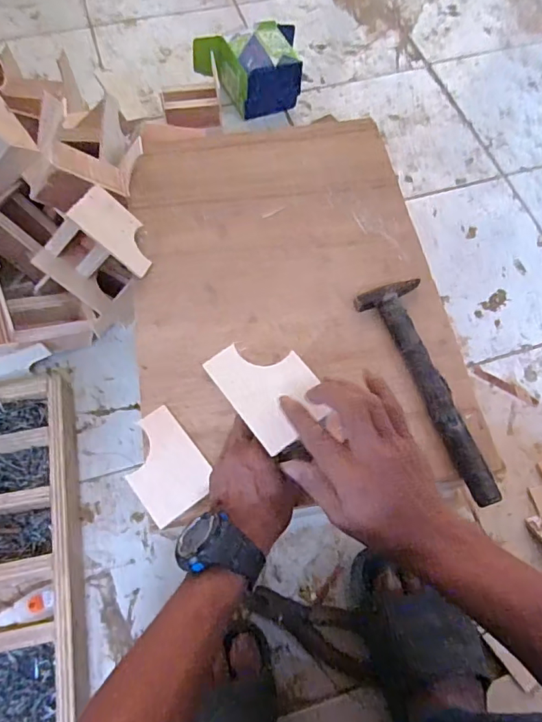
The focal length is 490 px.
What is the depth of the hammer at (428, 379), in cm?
50.8
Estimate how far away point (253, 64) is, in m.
0.831
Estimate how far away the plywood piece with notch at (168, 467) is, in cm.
48.3
